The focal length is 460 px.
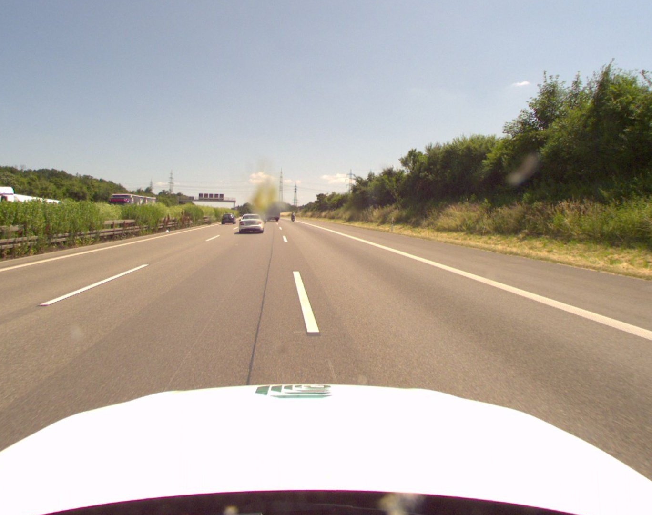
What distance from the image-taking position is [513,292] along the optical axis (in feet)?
29.7

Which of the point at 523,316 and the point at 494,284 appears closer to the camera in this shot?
the point at 523,316

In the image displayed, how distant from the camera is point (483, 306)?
776 cm

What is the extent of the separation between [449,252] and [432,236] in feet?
33.1

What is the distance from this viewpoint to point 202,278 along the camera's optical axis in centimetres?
1068

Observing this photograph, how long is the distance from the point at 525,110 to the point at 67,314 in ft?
94.0

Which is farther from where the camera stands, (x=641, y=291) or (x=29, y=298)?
(x=641, y=291)

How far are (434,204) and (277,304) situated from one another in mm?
31981

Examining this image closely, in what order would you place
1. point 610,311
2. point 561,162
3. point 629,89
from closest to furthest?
1. point 610,311
2. point 629,89
3. point 561,162

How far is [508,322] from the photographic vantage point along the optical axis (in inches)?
261

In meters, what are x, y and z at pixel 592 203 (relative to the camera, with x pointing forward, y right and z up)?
(19.57, 10.63, 2.25)

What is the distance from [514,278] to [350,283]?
3.82 metres

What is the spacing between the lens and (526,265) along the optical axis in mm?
13344

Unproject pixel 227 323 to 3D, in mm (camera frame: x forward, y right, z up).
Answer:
(6439, -1403, -893)

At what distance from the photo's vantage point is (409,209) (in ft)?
140

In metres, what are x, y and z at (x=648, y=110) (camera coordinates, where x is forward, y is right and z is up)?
(20.46, 13.64, 6.28)

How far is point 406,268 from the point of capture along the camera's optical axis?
12585mm

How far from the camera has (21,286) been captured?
31.9ft

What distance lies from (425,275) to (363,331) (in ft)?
18.6

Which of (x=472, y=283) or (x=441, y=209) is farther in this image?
(x=441, y=209)

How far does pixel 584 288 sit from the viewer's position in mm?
9521

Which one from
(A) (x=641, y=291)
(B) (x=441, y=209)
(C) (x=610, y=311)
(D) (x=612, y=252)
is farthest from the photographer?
(B) (x=441, y=209)

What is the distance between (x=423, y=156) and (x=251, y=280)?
40.2 metres
